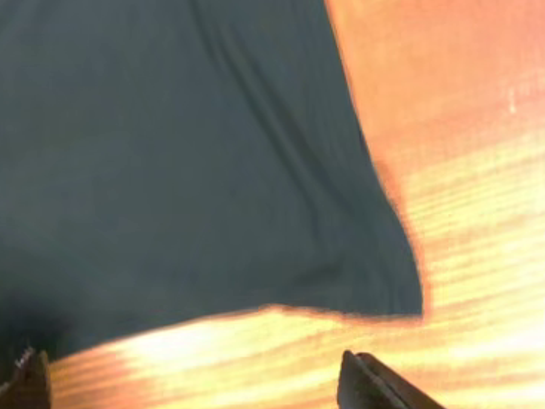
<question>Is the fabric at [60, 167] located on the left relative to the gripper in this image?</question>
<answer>Yes</answer>
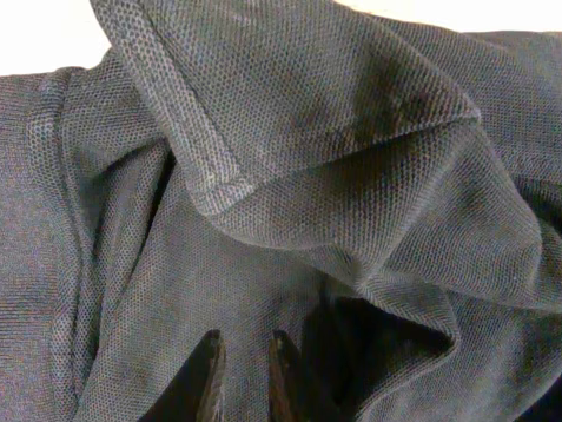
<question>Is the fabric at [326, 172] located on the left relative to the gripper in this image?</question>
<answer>No</answer>
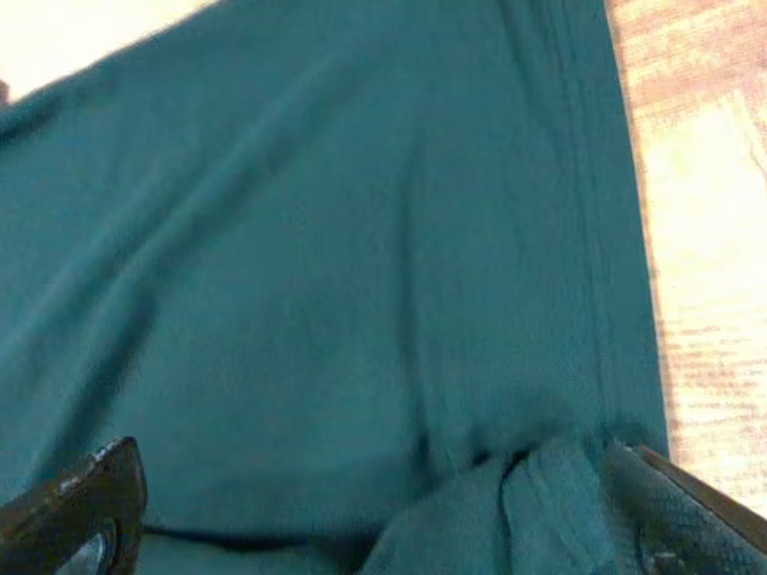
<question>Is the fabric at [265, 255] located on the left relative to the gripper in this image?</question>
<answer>Yes</answer>
